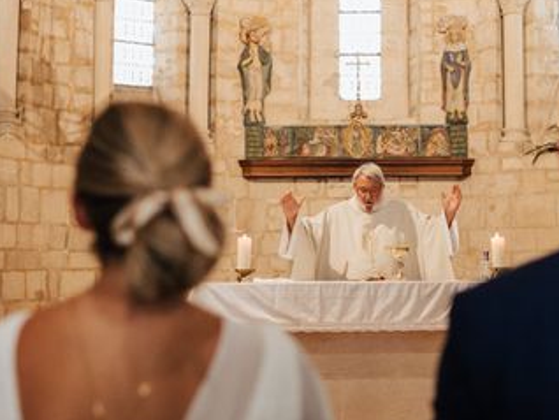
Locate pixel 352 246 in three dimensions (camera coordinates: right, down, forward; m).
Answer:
(0.50, 0.25, 7.47)

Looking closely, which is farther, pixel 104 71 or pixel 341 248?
pixel 104 71

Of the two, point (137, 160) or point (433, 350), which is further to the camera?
point (433, 350)

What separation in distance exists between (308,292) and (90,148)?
4539 millimetres

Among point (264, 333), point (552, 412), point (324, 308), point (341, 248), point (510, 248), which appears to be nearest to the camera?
point (552, 412)

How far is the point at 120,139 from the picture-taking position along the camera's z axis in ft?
5.94

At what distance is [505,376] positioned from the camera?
62.3 inches

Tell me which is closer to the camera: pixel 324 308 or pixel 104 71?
pixel 324 308

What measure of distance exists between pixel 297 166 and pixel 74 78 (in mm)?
2820

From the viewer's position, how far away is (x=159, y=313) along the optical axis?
5.89ft

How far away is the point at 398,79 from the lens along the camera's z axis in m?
14.2

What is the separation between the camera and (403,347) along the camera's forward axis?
634 centimetres

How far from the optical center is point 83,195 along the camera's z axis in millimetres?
1832

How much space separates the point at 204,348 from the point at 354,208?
5771 mm

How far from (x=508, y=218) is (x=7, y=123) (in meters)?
5.85

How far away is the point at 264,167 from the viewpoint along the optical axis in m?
13.4

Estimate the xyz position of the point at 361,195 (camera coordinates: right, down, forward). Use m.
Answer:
(0.55, -0.09, 7.45)

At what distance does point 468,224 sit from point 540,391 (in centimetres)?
1192

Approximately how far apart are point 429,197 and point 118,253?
1165 centimetres

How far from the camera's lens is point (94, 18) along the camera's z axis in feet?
43.2

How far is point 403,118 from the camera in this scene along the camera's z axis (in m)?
14.0

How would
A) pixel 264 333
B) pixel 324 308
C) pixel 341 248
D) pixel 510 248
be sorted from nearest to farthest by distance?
1. pixel 264 333
2. pixel 324 308
3. pixel 341 248
4. pixel 510 248

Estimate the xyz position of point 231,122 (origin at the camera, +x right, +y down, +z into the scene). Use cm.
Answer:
(-60, -109, 1372)
